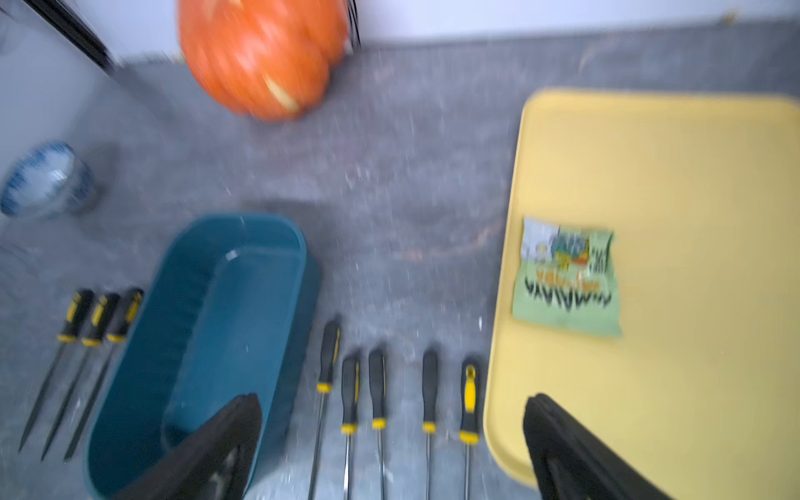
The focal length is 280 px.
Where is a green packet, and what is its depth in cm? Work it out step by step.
Location: (567, 281)
Opposite edges: (565, 328), (579, 228)
Size in the image = sqrt((579 - 565)^2 + (328 - 228)^2) = 101 px
True size ≈ 9.3 cm
Depth = focal length * true size / size in the image = 280 * 9.3 / 101 = 25.8 cm
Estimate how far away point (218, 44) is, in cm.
32.0
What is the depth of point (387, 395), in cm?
27.0
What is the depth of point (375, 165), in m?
0.370
